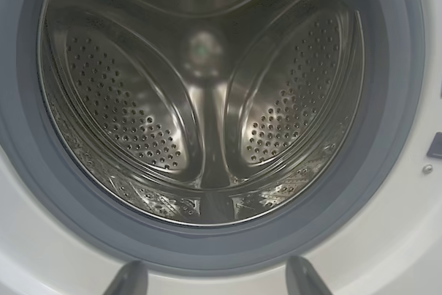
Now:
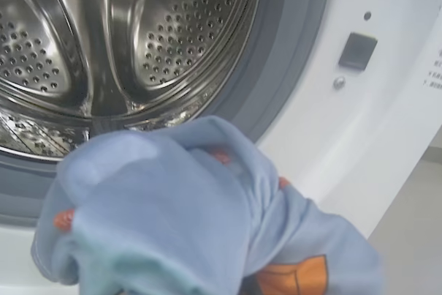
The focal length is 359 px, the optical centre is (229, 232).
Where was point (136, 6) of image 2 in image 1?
[246, 104]
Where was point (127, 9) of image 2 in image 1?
[239, 106]
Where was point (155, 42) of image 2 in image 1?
[258, 130]
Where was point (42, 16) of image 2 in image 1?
[174, 112]
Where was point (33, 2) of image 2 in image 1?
[168, 102]
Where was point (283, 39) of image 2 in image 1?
[381, 139]
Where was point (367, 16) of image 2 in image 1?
out of view
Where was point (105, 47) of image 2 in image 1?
[218, 134]
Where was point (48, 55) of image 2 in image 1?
[174, 141]
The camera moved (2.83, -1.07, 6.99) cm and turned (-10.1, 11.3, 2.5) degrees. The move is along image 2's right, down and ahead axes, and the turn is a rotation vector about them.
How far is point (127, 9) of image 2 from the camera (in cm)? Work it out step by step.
Match in image 1: (239, 106)
Lens distortion: too large to triangulate
Estimated depth ≈ 47.0 cm
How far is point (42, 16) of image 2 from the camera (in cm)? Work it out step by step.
Match in image 1: (174, 112)
Lens distortion: too large to triangulate
Estimated depth ≈ 45.7 cm
